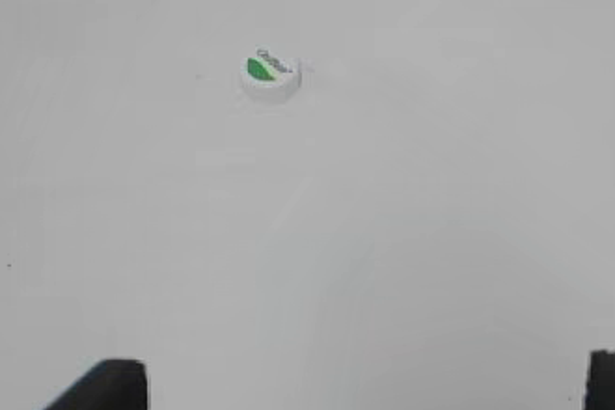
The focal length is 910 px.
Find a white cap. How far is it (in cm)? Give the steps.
Pixel: (269, 75)
Edges: (241, 75), (300, 75)
Span in pixels = 300 - 241 = 59 px
True span ≈ 3.0 cm
Distance = focal length · true span / span in pixels = 910 · 3.0 / 59 = 46.3 cm
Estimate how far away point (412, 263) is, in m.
0.412
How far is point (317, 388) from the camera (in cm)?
37.5
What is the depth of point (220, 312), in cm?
39.5
